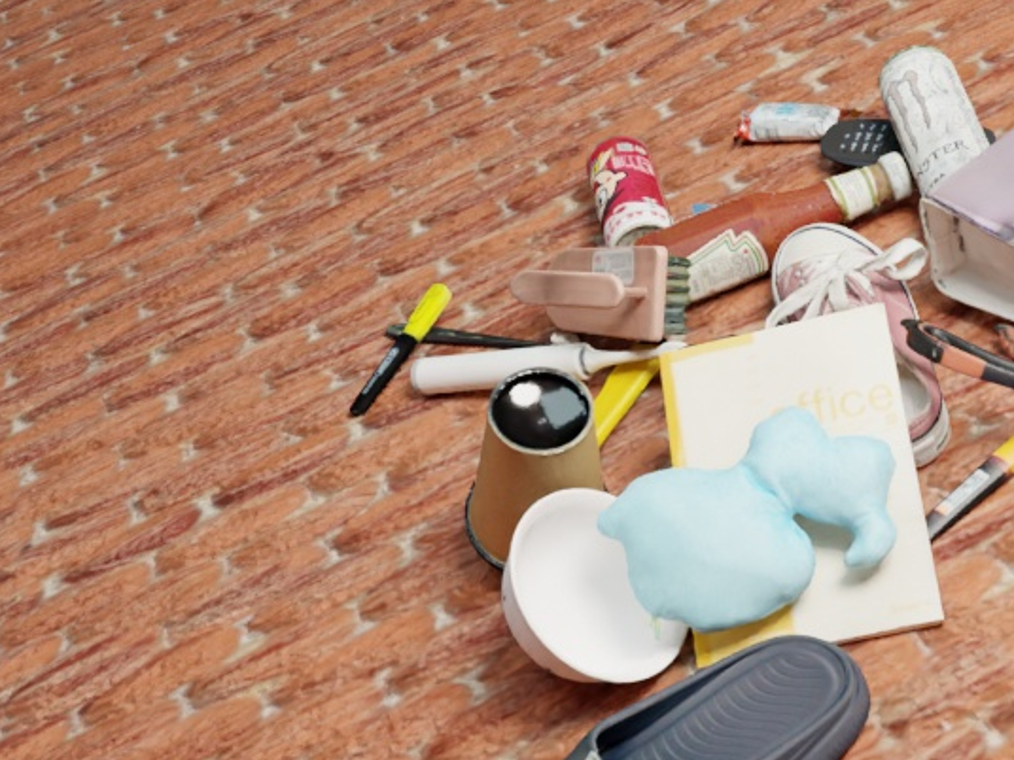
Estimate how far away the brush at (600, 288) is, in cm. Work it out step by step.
Edges: (512, 291), (689, 291)
Real size across the line of sight: about 12.2 cm
Apparent size = 689 - 512 = 177 px
Focal length: about 1740 px
Depth = focal length * real size / apparent size = 1740 * 12.2 / 177 = 119.9 cm
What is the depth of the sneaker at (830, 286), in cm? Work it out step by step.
Edges: (773, 259), (949, 425)
Real size across the line of sight: about 15.7 cm
Apparent size = sqrt((949 - 773)^2 + (425 - 259)^2) = 242 px
Depth = focal length * real size / apparent size = 1740 * 15.7 / 242 = 112.9 cm
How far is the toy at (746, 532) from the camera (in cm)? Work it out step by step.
Edges: (629, 582), (894, 457)
Real size across the line of sight: about 16.6 cm
Apparent size = sqrt((894 - 629)^2 + (582 - 457)^2) = 293 px
Depth = focal length * real size / apparent size = 1740 * 16.6 / 293 = 98.6 cm
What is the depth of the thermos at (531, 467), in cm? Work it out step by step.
Edges: (543, 368), (497, 568)
Real size across the line of sight: about 12.4 cm
Apparent size = sqrt((543 - 497)^2 + (568 - 368)^2) = 205 px
Depth = focal length * real size / apparent size = 1740 * 12.4 / 205 = 105.2 cm
